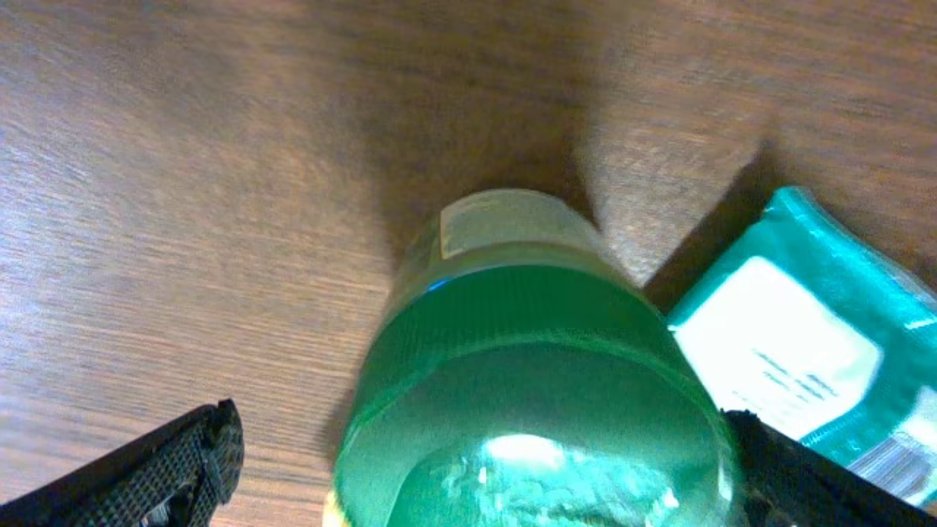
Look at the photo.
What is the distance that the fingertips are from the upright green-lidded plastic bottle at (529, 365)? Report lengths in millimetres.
34 mm
